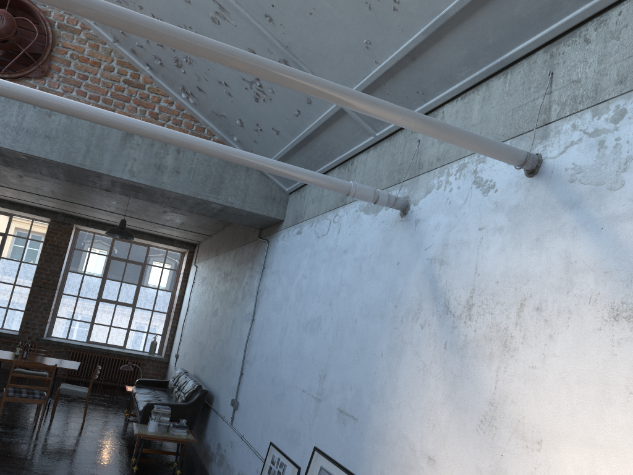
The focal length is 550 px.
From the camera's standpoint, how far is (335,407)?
424 centimetres

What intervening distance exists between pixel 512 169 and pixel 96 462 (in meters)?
6.48

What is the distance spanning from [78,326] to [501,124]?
13.6 m

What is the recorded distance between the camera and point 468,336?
9.58 ft

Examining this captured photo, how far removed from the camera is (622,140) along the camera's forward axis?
2.28 m

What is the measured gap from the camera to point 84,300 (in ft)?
47.2

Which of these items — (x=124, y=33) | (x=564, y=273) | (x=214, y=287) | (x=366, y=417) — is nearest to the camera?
(x=564, y=273)

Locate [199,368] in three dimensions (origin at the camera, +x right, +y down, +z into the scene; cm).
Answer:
(-214, 240, 1000)

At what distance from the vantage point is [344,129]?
16.0 feet

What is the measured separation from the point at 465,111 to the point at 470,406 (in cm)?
182

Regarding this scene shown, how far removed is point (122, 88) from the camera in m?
6.51

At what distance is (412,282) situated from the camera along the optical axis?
3609 mm

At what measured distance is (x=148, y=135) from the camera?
11.0 ft

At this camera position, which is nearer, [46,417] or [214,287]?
[46,417]

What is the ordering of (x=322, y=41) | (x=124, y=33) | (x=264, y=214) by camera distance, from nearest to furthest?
(x=322, y=41), (x=124, y=33), (x=264, y=214)

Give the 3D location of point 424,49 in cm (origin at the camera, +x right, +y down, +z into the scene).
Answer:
(69, -119, 347)

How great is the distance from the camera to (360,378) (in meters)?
3.98

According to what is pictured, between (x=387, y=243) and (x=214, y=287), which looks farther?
(x=214, y=287)

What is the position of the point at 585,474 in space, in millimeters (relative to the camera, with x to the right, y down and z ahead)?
(1017, 893, 2070)

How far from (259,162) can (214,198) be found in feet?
10.6

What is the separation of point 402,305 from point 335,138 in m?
2.05

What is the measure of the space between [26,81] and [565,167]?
5876mm
